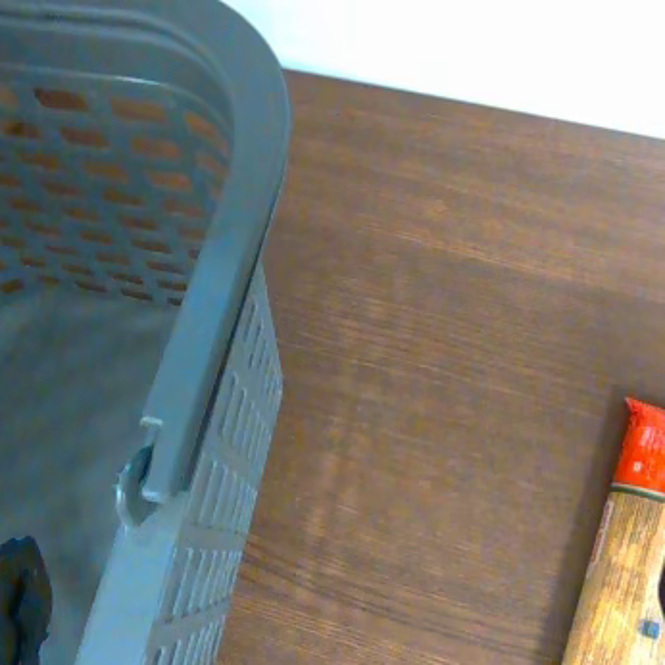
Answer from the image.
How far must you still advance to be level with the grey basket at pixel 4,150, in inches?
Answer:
10 in
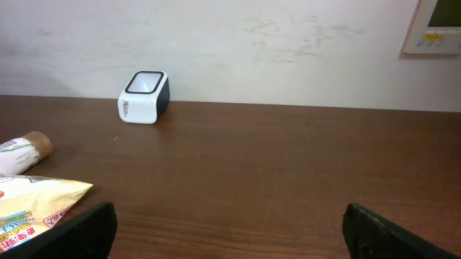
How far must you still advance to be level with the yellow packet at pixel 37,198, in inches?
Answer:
5 in
